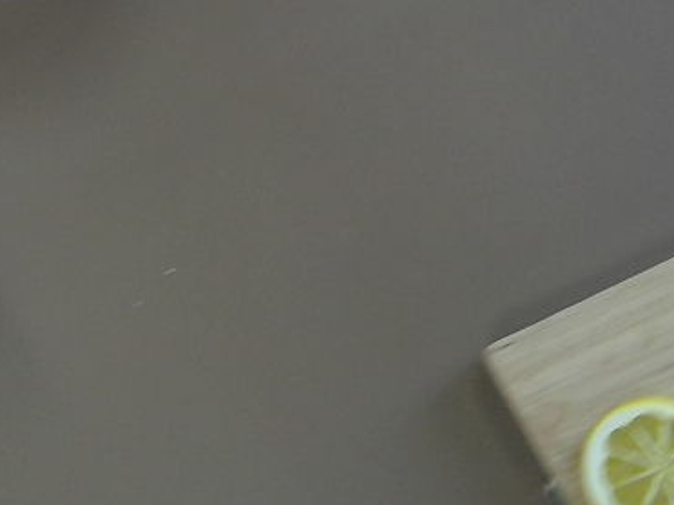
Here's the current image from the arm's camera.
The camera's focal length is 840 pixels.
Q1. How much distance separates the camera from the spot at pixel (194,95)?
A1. 39.3 centimeters.

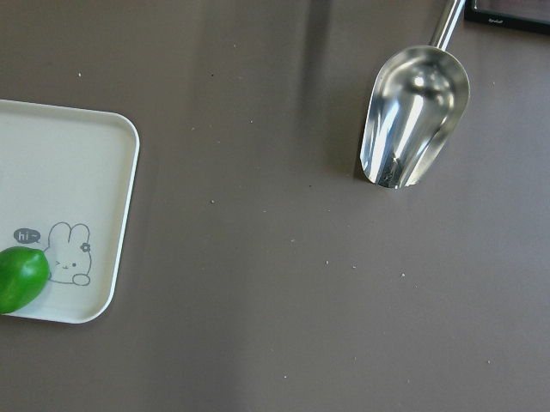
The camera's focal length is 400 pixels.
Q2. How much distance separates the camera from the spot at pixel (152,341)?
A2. 40.4 centimeters.

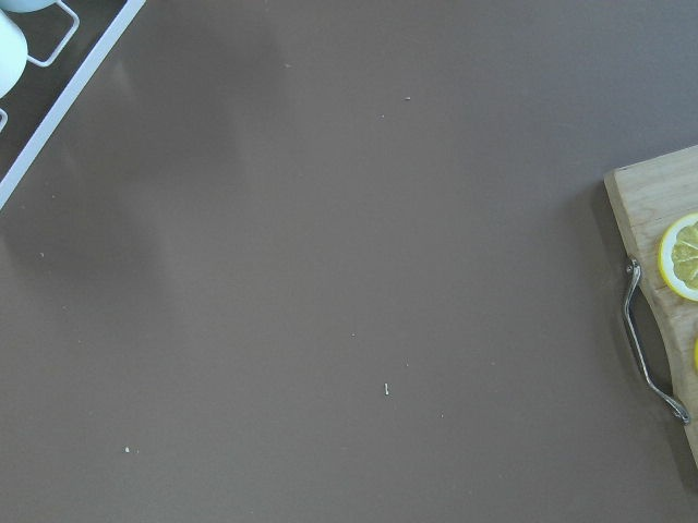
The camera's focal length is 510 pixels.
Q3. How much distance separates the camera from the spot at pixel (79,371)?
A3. 35.8 centimeters.

